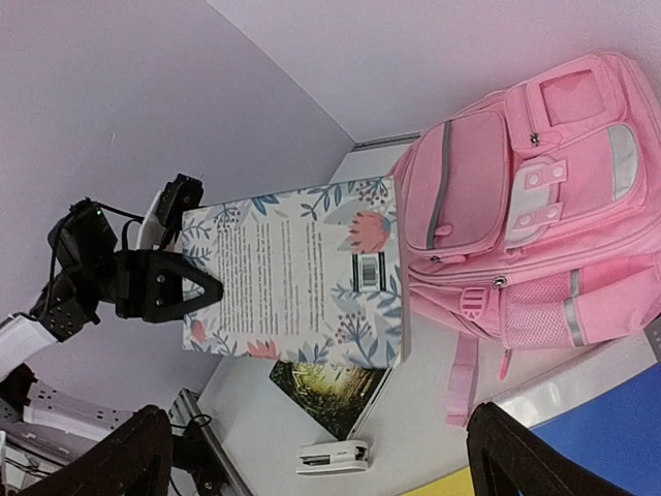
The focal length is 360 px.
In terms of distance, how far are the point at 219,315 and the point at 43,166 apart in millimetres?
548

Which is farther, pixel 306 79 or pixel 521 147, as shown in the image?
pixel 306 79

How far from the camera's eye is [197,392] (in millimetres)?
740

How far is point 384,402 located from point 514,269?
0.23m

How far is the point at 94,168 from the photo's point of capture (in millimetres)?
581

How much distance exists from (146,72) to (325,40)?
1.223 ft

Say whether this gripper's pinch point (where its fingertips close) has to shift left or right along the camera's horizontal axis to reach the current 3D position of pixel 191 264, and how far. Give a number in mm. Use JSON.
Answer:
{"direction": "left", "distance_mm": 120}

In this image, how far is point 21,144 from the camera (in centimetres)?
48.8

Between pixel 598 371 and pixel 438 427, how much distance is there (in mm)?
180

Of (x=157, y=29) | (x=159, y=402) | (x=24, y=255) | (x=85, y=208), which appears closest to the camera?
(x=85, y=208)

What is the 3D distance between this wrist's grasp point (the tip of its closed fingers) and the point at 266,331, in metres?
0.18

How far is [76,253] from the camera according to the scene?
31.0cm

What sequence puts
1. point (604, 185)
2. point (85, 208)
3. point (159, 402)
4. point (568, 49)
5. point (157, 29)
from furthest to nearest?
1. point (159, 402)
2. point (157, 29)
3. point (568, 49)
4. point (85, 208)
5. point (604, 185)

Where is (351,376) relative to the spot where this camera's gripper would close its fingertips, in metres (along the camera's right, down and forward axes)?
(0.036, 0.120, 0.363)

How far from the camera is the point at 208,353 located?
750 mm

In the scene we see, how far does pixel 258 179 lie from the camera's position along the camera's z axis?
0.78 meters

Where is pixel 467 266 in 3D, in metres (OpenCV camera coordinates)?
(0.160, 0.019, 0.373)

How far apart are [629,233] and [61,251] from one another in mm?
544

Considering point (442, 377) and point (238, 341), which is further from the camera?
point (442, 377)

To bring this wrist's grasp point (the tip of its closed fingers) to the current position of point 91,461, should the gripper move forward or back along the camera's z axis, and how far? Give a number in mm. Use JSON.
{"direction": "back", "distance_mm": 35}

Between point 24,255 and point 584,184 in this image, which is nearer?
point 584,184

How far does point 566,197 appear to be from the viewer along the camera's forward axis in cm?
29.0

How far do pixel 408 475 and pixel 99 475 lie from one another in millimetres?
367

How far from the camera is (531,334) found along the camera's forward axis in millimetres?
292

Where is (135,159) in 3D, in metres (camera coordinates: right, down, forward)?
(-0.373, -0.177, 0.627)

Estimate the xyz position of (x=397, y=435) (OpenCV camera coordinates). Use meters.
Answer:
(0.086, 0.218, 0.371)

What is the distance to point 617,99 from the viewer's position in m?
0.27
